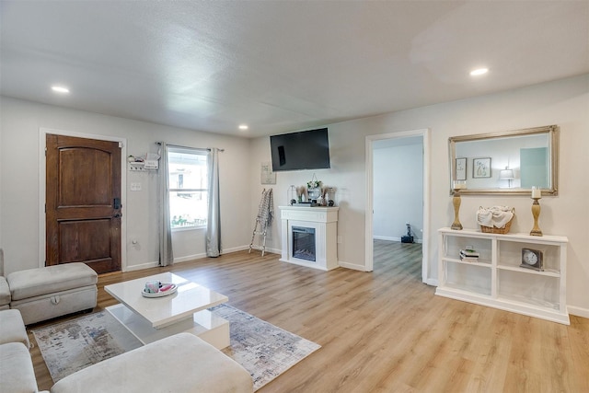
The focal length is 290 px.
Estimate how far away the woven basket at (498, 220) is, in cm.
320.1
